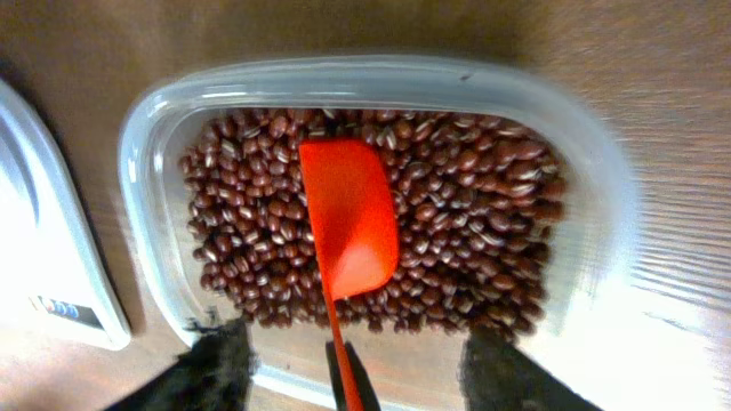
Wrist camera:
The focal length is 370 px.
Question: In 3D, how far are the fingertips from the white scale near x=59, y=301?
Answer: The white scale is 305 mm away.

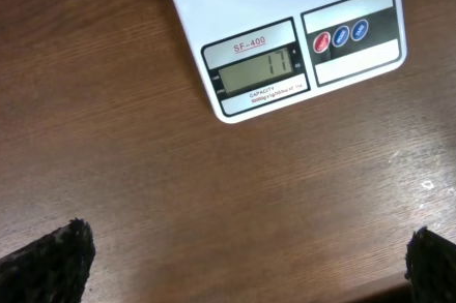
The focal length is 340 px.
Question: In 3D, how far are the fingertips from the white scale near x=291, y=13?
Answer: The white scale is 178 mm away.

